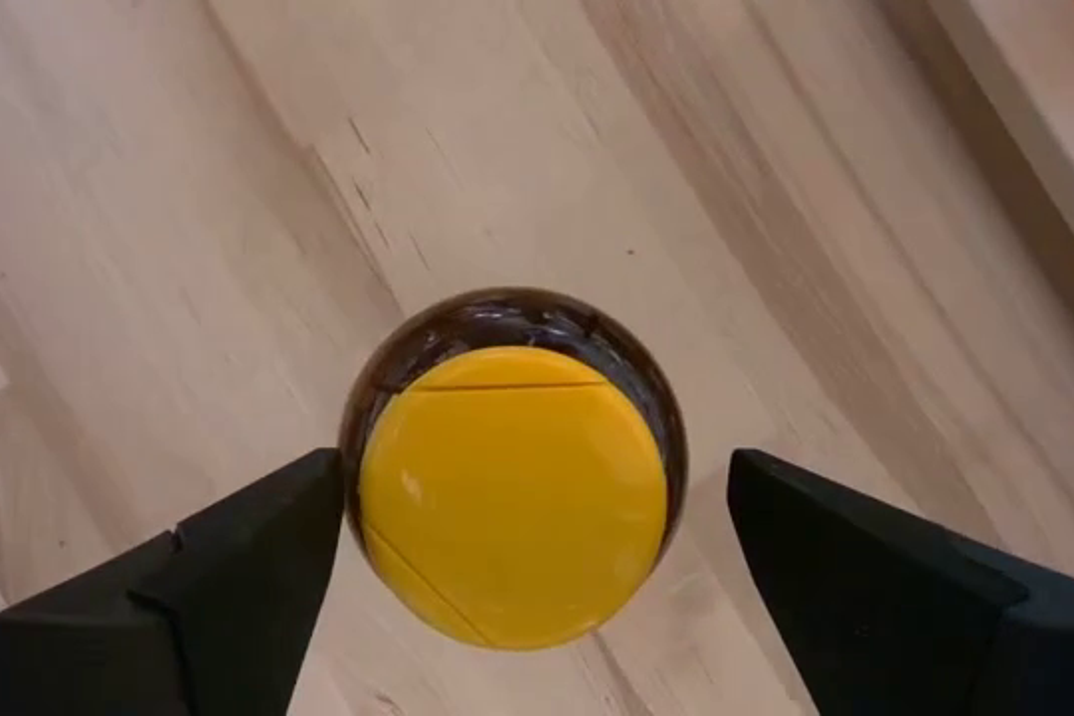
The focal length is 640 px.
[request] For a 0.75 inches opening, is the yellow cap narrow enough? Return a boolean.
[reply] False
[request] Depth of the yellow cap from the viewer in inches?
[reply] 3.7 inches
